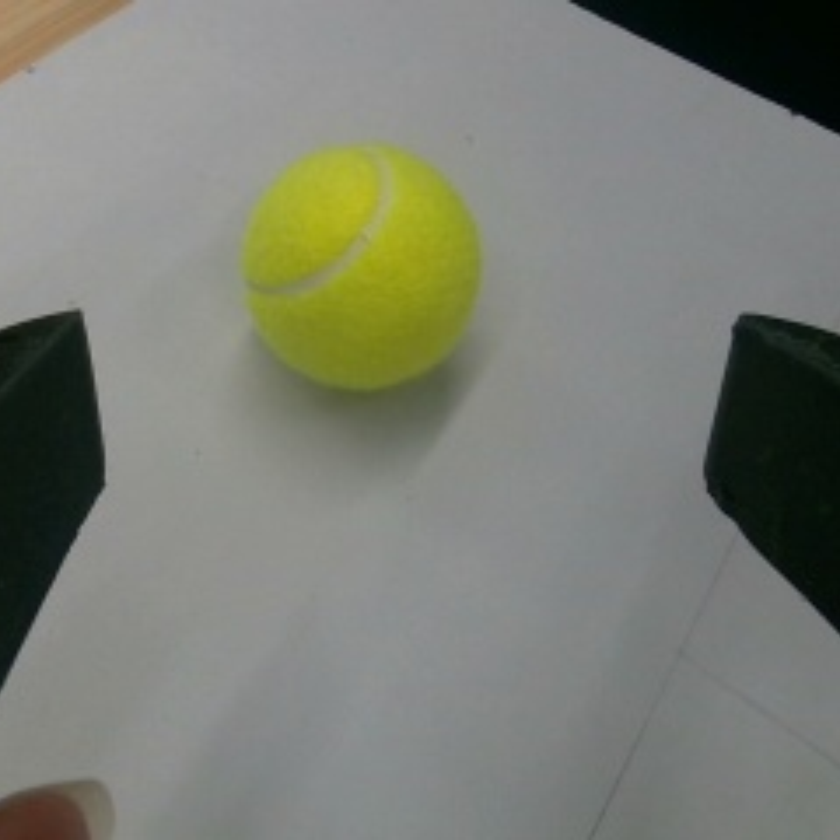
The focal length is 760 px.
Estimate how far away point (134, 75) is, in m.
0.296
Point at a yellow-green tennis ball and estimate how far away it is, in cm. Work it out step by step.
Pixel: (358, 239)
Edge pixels: (349, 147), (375, 387)
Size in pixels = √((375 - 349)² + (387 - 147)²) = 241 px
Real size ≈ 6.2 cm
Distance from the camera = focal length · real size / size in pixels = 760 · 6.2 / 241 = 19.6 cm
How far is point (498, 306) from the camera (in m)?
0.257
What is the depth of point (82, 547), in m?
0.200
